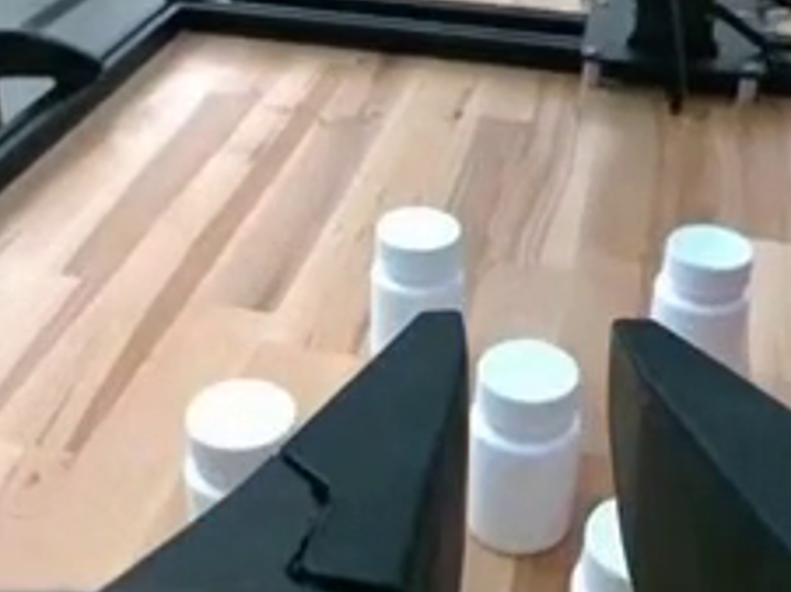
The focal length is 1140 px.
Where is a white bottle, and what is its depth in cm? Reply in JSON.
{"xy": [530, 376], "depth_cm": 39.2}
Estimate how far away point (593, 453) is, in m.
0.462
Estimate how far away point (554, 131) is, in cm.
72.9
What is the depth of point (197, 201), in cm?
62.9
